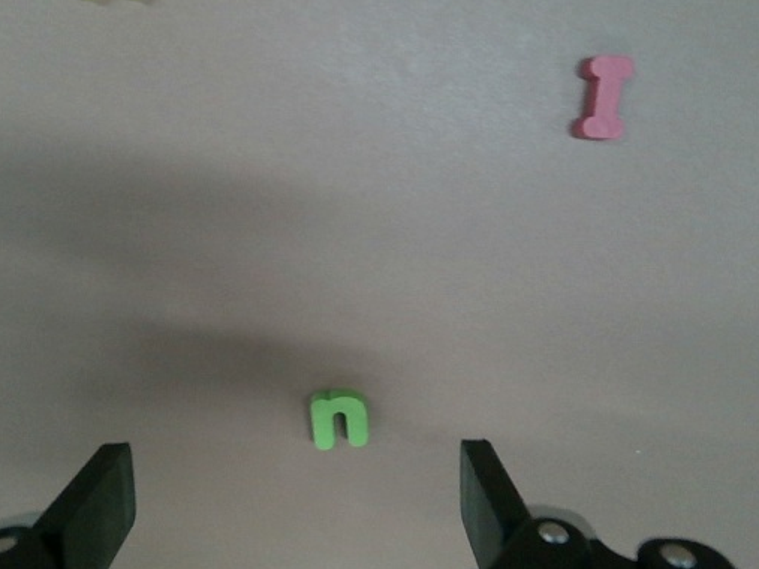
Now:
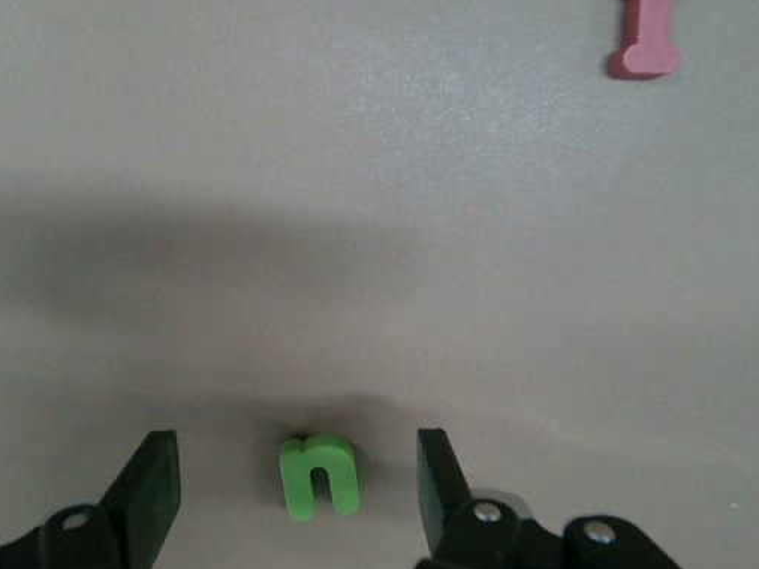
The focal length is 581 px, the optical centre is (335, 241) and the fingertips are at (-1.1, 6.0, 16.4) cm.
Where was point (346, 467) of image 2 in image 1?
[360, 412]
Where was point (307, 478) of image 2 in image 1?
[330, 420]
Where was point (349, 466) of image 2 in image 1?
[362, 411]
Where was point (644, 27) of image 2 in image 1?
[600, 104]
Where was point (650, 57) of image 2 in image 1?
[603, 126]
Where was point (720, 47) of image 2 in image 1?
[655, 122]
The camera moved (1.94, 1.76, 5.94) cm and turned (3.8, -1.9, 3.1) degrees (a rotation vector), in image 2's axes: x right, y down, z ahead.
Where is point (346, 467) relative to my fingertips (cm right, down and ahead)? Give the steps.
Same point in image 1: (360, 412)
Lens distortion: small
With the camera's turn undone = (360, 412) rotated by (-3.8, 1.9, -3.1) degrees = (391, 453)
Disparity in x = 391 − 346 = 45 px
Pixels from centre = 391 − 335 = 56 px
Depth = (focal length × move right − pixels from centre × move ahead) / disparity = (581 × 1.94 − 56 × 5.94) / 45 = (1127.14 − 332.64) / 45 = 794.5 / 45 = 17.7 cm
Right of the camera = (x − centre x) × depth / focal length = (346 − 335) × 17.7 / 581 = 0.3 cm
Down from the camera = (y − centre y) × depth / focal length = (467 − 241) × 17.7 / 581 = 6.9 cm
Offset = (right, down, depth) − fingertips = (0.3, 6.9, 17.7) − (-1.1, 6.0, 16.4) = (1.4, 0.9, 1.3) cm
Between the fingers? maybe
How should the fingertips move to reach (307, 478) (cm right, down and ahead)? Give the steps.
Same point in image 1: (330, 420)
Lens distortion: small
With the camera's turn undone = (330, 420) rotated by (-3.8, 1.9, -3.1) degrees = (360, 463)
Disparity in x = 360 − 307 = 53 px
Pixels from centre = 360 − 335 = 25 px
Depth = (focal length × move right − pixels from centre × move ahead) / disparity = (581 × 1.94 − 25 × 5.94) / 53 = (1127.14 − 148.5) / 53 = 978.64 / 53 = 18.5 cm
Right of the camera = (x − centre x) × depth / focal length = (307 − 335) × 18.5 / 581 = -0.9 cm
Down from the camera = (y − centre y) × depth / focal length = (478 − 241) × 18.5 / 581 = 7.5 cm
Offset = (right, down, depth) − fingertips = (-0.9, 7.5, 18.5) − (-1.1, 6.0, 16.4) = (0.2, 1.5, 2.1) cm
Between the fingers? no
